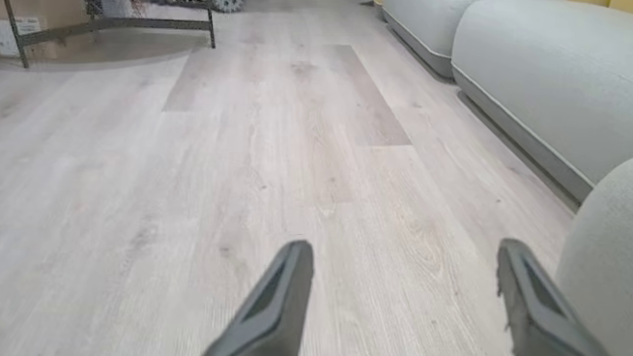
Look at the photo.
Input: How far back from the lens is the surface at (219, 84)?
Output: It's about 187.5 cm away.
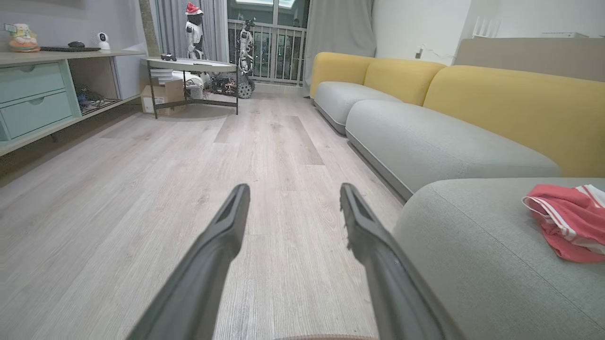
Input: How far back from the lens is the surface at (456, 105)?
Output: It's about 155.9 cm away.
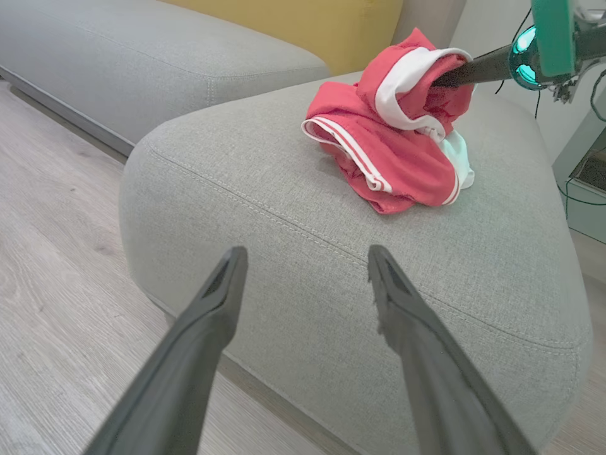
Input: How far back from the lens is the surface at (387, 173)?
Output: It's about 29.0 cm away.
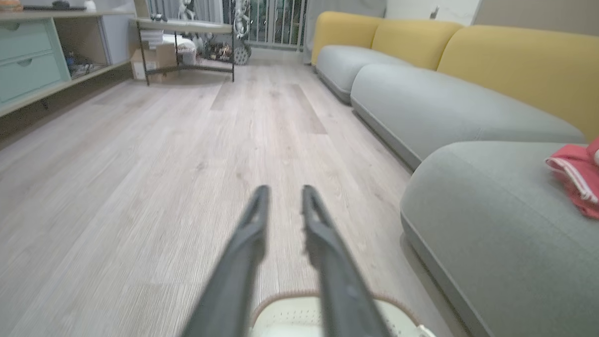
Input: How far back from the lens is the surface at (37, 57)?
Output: It's about 104.9 cm away.
